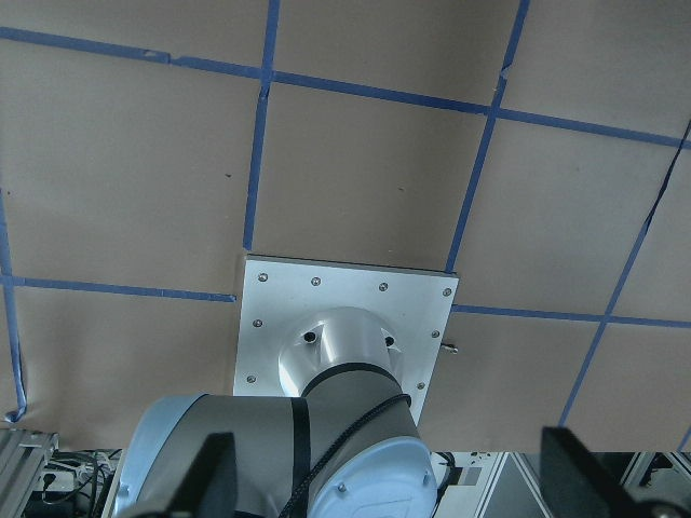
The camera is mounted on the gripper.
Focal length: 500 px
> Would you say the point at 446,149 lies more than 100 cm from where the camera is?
no
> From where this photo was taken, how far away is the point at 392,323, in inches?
23.7 in
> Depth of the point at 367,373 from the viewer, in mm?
520 mm
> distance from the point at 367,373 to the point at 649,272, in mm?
402 mm
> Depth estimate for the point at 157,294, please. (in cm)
55.5 cm
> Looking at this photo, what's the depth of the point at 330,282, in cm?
56.7 cm
